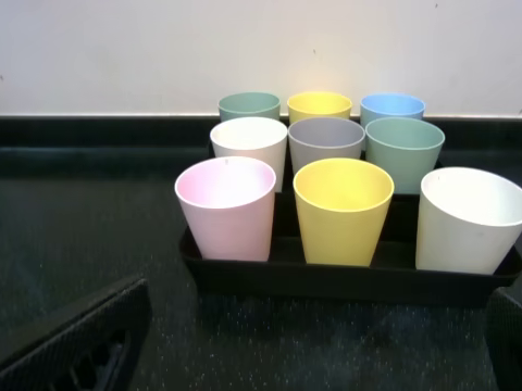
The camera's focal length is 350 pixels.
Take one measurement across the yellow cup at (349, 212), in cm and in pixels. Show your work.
Actual size ~ 6.6 cm
Edges: (296, 209), (385, 214)
Size in pixels = sqrt((385 - 296)**2 + (214 - 209)**2) = 89 px
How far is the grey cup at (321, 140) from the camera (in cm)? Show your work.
Actual size ~ 7.9 cm
Edges: (290, 148), (363, 131)
Size in pixels = sqrt((363 - 290)**2 + (148 - 131)**2) = 75 px
Depth = focal length * actual size / size in pixels = 350 * 7.9 / 75 = 36.9 cm
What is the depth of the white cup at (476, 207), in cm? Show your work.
Actual size ~ 8.1 cm
Edges: (472, 273), (479, 171)
Size in pixels = sqrt((479 - 472)**2 + (273 - 171)**2) = 102 px
Depth = focal length * actual size / size in pixels = 350 * 8.1 / 102 = 27.8 cm
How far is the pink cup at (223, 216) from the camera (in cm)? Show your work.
Actual size ~ 8.8 cm
Edges: (222, 259), (226, 157)
Size in pixels = sqrt((226 - 222)**2 + (259 - 157)**2) = 102 px
Depth = focal length * actual size / size in pixels = 350 * 8.8 / 102 = 30.2 cm
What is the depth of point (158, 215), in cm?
38.9
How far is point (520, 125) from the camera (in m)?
0.467
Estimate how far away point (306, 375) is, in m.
0.236
